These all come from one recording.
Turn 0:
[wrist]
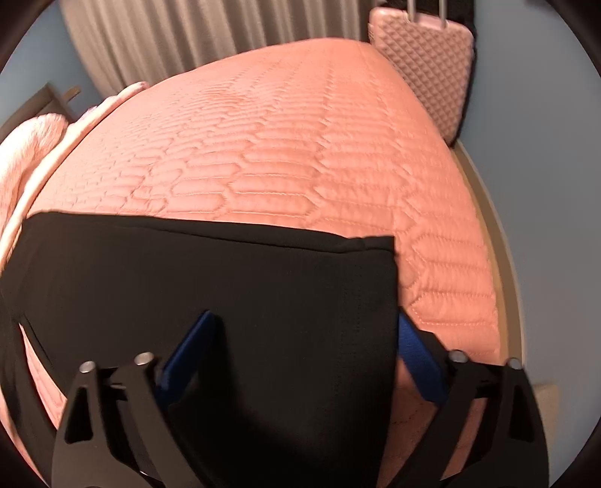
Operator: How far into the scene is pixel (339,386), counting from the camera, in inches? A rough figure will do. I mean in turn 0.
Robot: 3 inches
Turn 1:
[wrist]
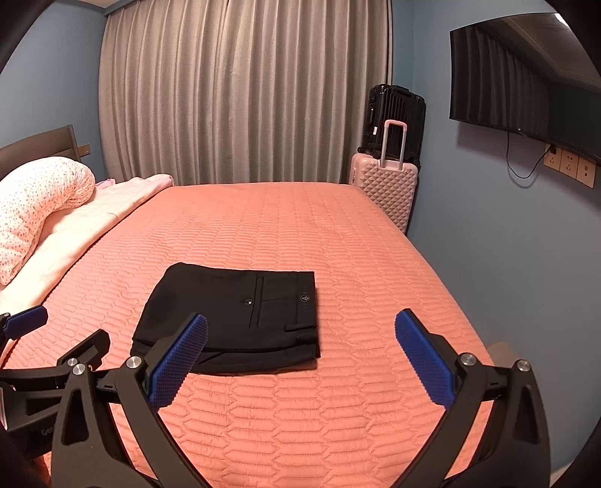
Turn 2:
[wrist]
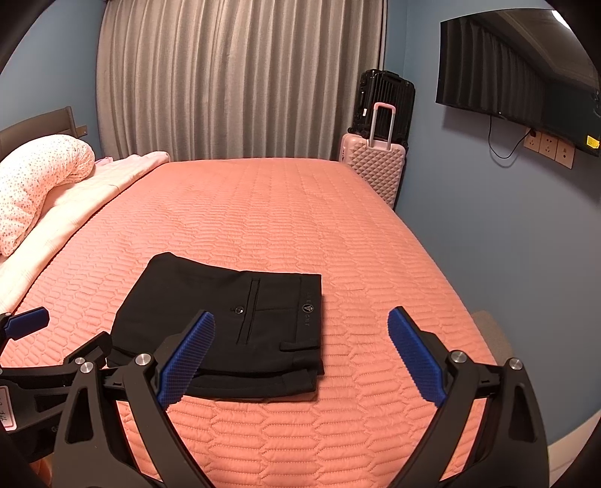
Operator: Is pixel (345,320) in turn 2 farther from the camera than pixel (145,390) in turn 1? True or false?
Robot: true
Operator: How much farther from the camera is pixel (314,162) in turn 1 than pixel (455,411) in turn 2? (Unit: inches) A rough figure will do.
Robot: 59 inches
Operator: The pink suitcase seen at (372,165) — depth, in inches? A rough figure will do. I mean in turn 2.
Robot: 54 inches
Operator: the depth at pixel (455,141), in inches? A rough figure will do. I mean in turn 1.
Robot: 36 inches
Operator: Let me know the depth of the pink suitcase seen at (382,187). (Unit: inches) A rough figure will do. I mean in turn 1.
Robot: 52 inches
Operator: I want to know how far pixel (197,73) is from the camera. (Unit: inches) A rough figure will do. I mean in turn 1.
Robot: 44 inches
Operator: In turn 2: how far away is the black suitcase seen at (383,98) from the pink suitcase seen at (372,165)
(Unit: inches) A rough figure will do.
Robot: 18 inches
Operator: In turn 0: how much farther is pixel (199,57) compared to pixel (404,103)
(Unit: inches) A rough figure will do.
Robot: 27 inches
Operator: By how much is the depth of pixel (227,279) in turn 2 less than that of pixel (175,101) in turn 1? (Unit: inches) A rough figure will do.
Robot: 33 inches
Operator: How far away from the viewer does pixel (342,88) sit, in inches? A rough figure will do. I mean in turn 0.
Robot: 9 inches
